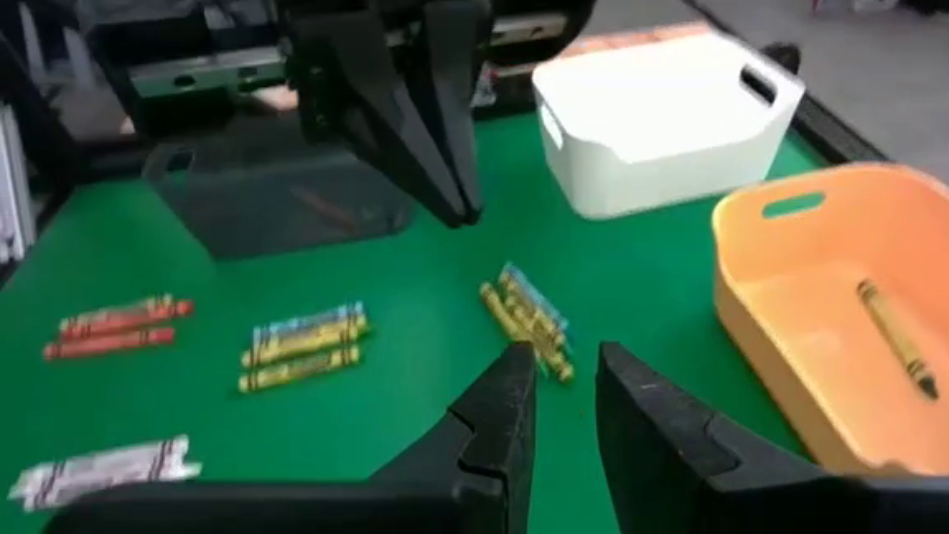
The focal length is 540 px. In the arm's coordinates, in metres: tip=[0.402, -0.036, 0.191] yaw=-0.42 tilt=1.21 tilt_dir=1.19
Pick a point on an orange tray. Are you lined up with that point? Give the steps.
Orange tray: at (883, 228)
Going straight down, the gripper lands: below the image
Error right in the image ≈ 0.216 m
Error up in the image ≈ 0.222 m
Image right, in the arm's axes = (cos(yaw), sin(yaw)) = (cos(-0.42), sin(-0.42)) = (0.913, -0.408)
Image up, in the arm's axes = (-sin(yaw), cos(yaw)) = (0.408, 0.913)
Move = error right × image right + error up × image up = 0.216 × (0.913, -0.408) + 0.222 × (0.408, 0.913) = (0.288, 0.115) m
New position = tip + move = (0.402, -0.036) + (0.288, 0.115) = (0.690, 0.079) m
Length of the move = √(0.288² + 0.115²) = 0.310 m
Lined up (within 0.02 m)? 0.310 ≥ 0.02, so no
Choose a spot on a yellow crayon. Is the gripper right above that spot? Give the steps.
Yellow crayon: at (317, 365)
Going straight down, the gripper lands: below the image
Error right in the image ≈ -0.162 m
Error up in the image ≈ 0.161 m
Image right, in the arm's axes = (cos(yaw), sin(yaw)) = (cos(-0.42), sin(-0.42)) = (0.913, -0.408)
Image up, in the arm's axes = (-sin(yaw), cos(yaw)) = (0.408, 0.913)
Move = error right × image right + error up × image up = -0.162 × (0.913, -0.408) + 0.161 × (0.408, 0.913) = (-0.082, 0.213) m
New position = tip + move = (0.402, -0.036) + (-0.082, 0.213) = (0.320, 0.177) m
Length of the move = √((-0.082)² + 0.213²) = 0.228 m
Lined up (within 0.02 m)? 0.228 ≥ 0.02, so no
